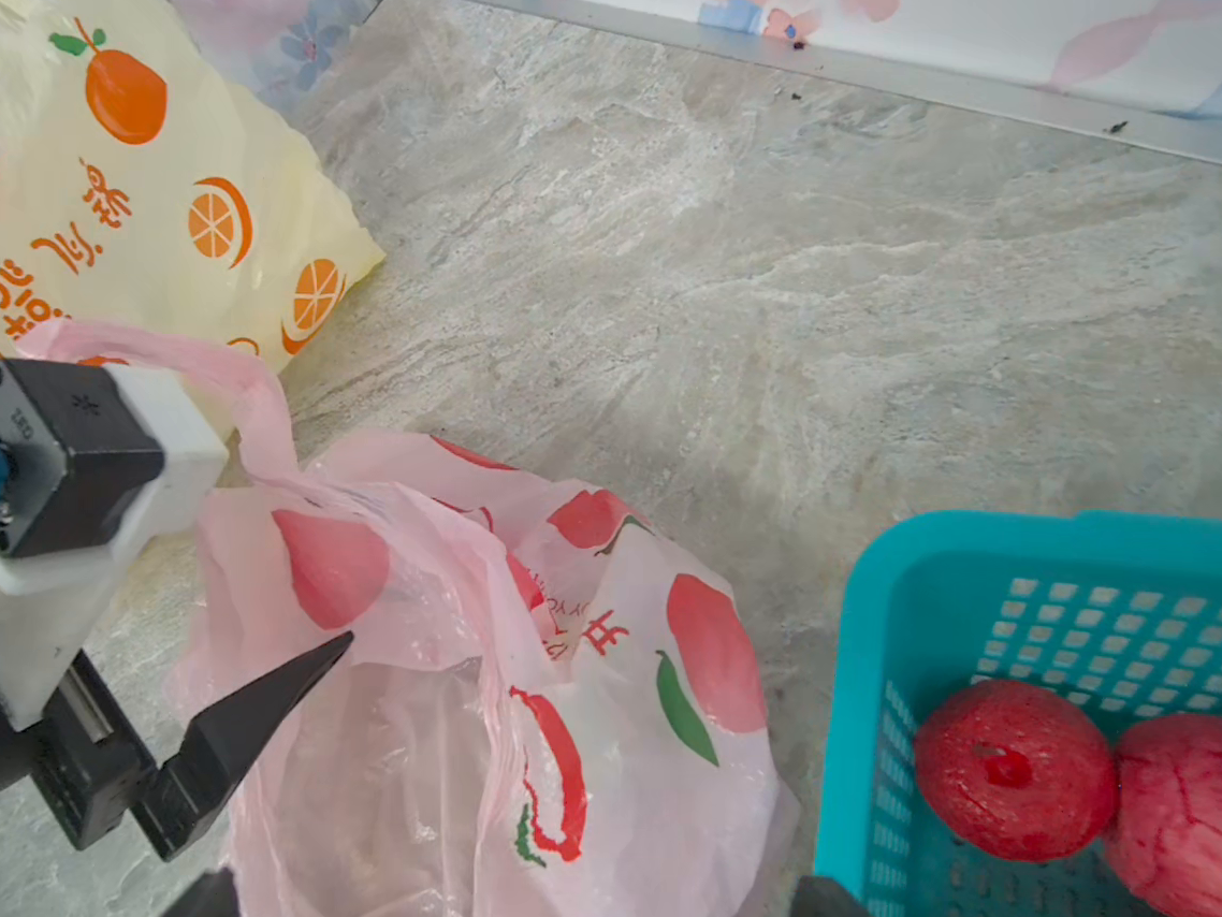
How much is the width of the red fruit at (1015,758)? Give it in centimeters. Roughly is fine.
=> 6 cm
